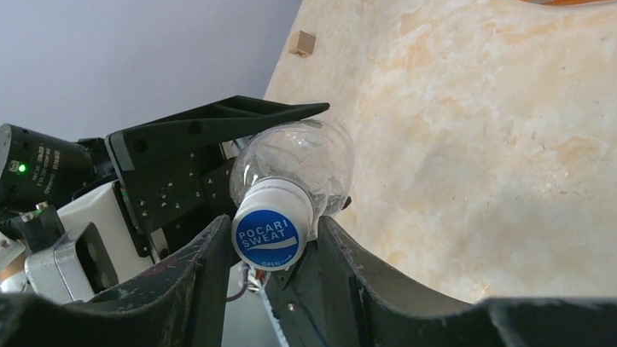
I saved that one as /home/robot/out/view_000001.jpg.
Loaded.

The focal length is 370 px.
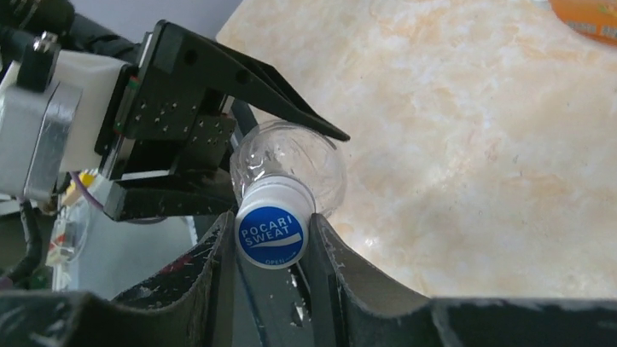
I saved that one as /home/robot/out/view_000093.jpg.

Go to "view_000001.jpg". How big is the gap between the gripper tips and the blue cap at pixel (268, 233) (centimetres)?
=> 1.1 centimetres
